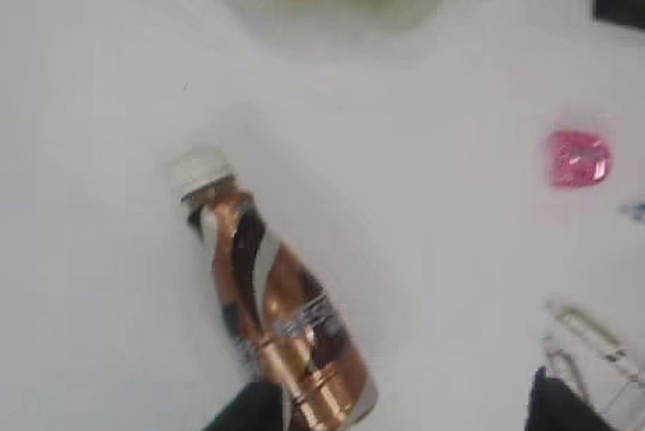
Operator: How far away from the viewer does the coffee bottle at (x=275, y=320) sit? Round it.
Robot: 34 centimetres
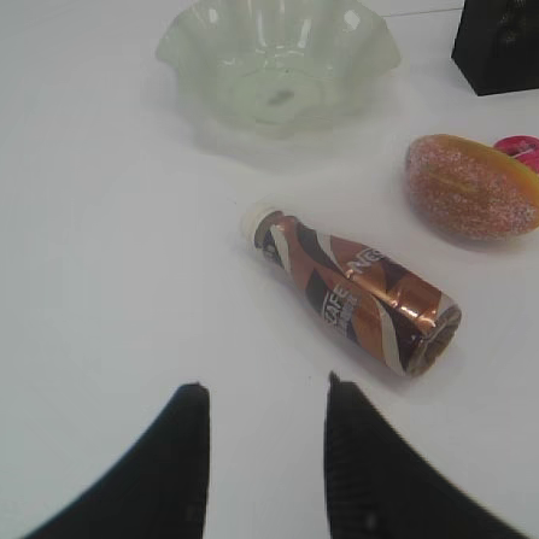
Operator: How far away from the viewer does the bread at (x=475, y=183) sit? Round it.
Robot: 42 centimetres
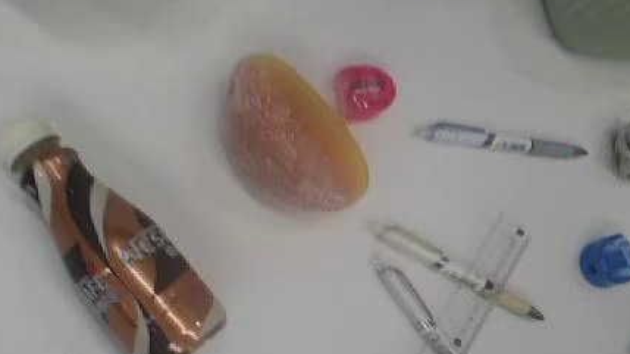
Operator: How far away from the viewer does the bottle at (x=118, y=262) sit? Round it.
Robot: 38 centimetres
